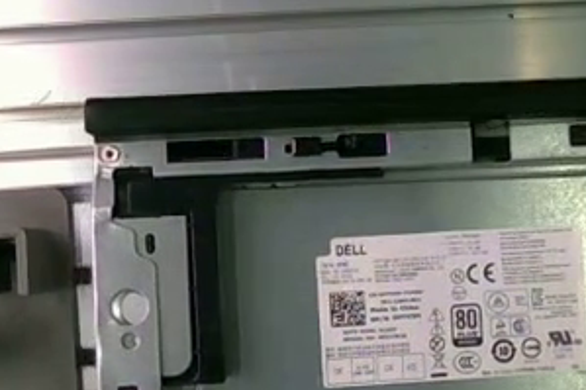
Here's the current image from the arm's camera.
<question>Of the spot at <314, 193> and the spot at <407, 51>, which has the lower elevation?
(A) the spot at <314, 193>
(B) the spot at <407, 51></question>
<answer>B</answer>
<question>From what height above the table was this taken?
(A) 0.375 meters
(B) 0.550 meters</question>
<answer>A</answer>
